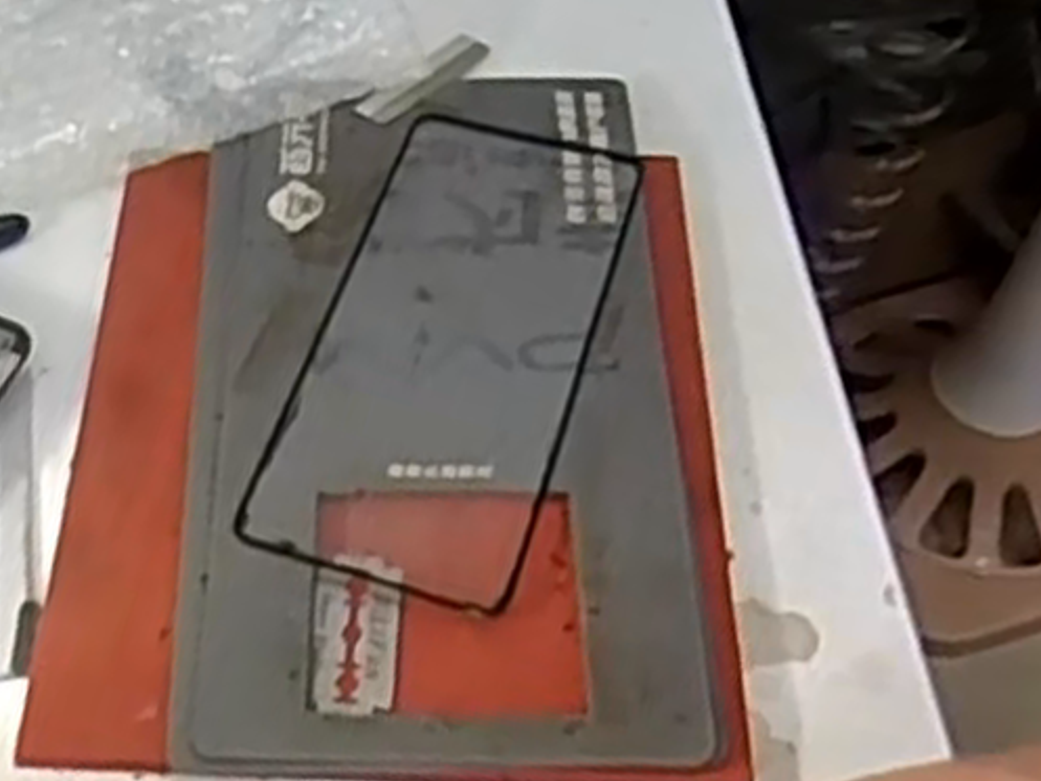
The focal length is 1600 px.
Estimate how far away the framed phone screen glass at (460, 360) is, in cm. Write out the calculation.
Endpoints: (523, 133), (362, 581)
True span ≈ 13.3 cm
Apparent span = √((523 - 362)² + (581 - 133)²) = 476 px
Distance = focal length × true span / apparent span = 1600 × 13.3 / 476 = 44.7 cm
